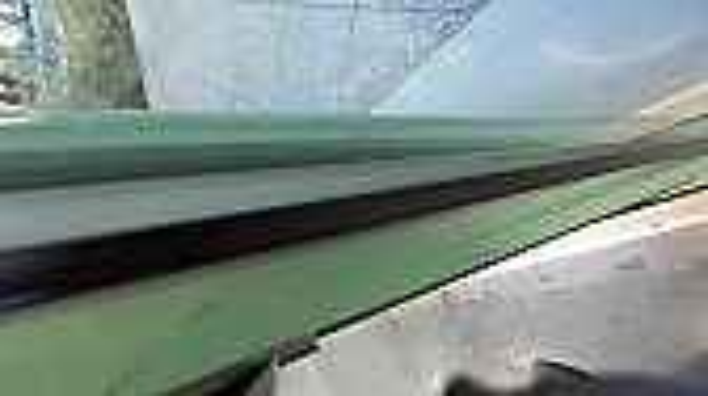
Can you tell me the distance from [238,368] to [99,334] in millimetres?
51

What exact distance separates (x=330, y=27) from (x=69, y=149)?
142.9 cm

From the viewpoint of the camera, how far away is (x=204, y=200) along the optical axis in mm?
145

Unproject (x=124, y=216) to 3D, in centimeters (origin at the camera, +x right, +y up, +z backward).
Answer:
(-7.6, -0.6, -12.7)

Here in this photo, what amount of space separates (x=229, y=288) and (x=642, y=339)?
1094 mm

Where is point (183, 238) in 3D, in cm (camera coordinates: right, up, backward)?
(-5.7, -1.4, -12.9)

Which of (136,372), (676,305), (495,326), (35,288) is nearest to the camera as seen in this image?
(35,288)

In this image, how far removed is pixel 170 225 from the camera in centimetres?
13.0

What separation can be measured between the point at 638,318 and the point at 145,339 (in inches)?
43.37

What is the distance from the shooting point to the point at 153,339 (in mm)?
133

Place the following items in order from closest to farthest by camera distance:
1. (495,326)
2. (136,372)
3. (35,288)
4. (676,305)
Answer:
1. (35,288)
2. (136,372)
3. (676,305)
4. (495,326)

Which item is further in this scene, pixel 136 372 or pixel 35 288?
pixel 136 372

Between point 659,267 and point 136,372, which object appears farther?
point 659,267

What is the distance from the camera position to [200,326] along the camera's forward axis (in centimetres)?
14.0

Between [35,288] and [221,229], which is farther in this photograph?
[221,229]

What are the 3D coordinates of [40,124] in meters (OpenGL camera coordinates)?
(-0.111, 0.026, -0.135)

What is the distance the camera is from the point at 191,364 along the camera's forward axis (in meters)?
0.139

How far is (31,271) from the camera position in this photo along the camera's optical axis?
0.104 m

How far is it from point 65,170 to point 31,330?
0.168ft

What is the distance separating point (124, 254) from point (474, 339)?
141.1cm

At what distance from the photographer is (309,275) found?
16.8cm

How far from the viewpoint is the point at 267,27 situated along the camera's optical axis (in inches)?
65.75

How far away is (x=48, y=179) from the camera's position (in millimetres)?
124
